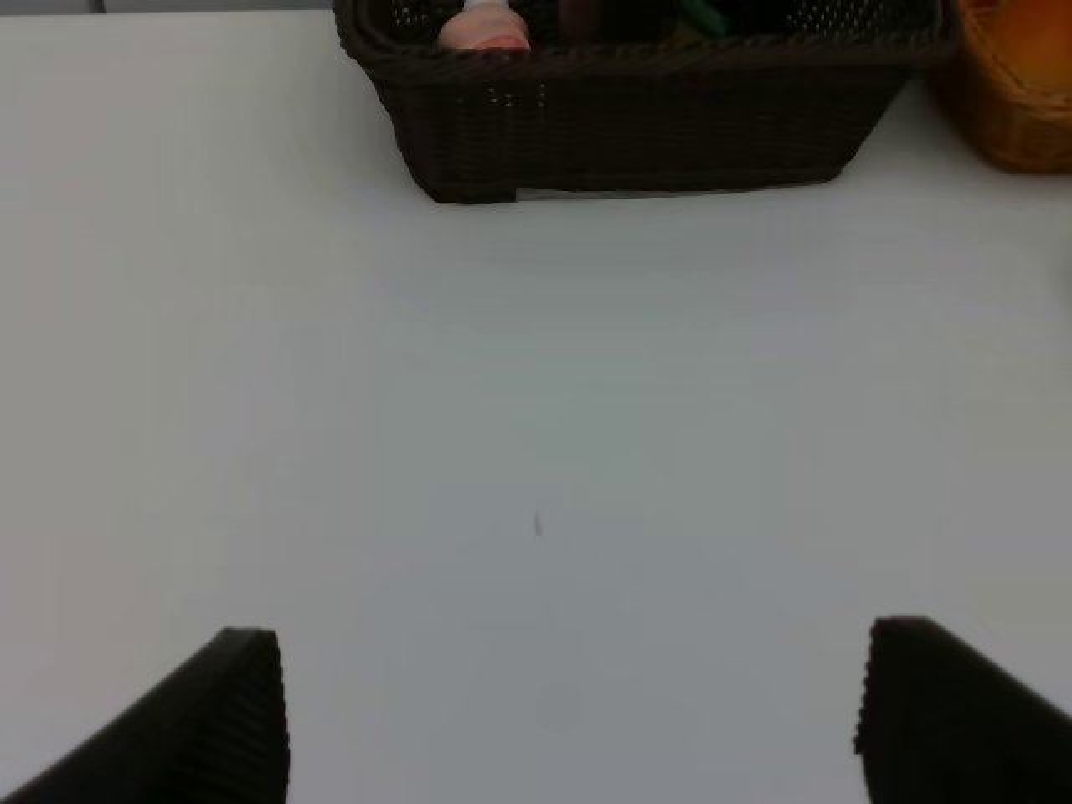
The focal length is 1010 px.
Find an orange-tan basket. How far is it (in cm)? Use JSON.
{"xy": [1015, 84], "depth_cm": 55.4}
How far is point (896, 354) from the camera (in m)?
0.519
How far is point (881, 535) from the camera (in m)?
0.452
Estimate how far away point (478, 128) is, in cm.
50.8
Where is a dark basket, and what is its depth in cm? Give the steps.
Position in the image: (620, 124)
Edge pixels: (381, 102), (891, 102)
Span in pixels = 891 − 381 = 510 px
Actual span ≈ 25.5 cm
Depth = focal length × actual span ÷ span in pixels = 1010 × 25.5 ÷ 510 = 50.5 cm
